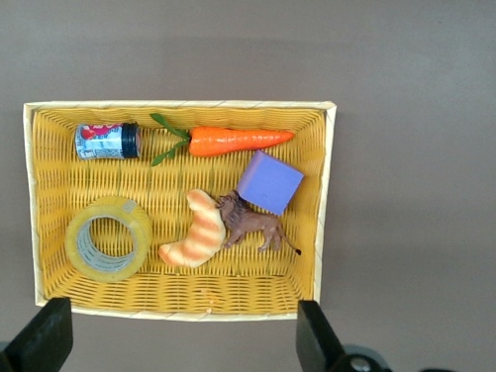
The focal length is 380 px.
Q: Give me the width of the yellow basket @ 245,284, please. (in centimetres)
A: about 38.2 cm
